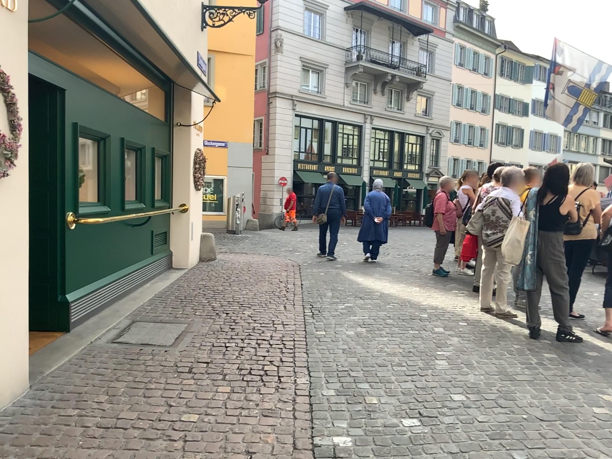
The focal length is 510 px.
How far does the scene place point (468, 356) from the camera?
4.05 m

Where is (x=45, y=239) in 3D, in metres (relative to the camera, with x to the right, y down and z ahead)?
(-2.12, 0.08, 4.22)

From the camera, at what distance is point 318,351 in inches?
167

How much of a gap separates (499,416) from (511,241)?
7.47ft

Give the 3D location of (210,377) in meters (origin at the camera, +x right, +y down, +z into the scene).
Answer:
(-0.63, 1.03, 3.55)

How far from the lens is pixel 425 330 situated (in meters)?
4.81

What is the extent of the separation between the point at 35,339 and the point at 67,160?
1.48m

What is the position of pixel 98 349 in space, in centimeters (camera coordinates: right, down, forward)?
(-160, 94, 401)

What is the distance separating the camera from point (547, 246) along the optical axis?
456 cm

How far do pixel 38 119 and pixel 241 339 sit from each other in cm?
245

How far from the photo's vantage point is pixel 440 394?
3297 mm

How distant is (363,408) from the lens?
3121 millimetres

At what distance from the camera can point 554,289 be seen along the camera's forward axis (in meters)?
4.61

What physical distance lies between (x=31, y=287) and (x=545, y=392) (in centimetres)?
395

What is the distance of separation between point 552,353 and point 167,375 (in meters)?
3.03

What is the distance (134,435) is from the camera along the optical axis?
105 inches

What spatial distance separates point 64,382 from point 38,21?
223 centimetres

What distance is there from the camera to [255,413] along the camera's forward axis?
9.94 ft
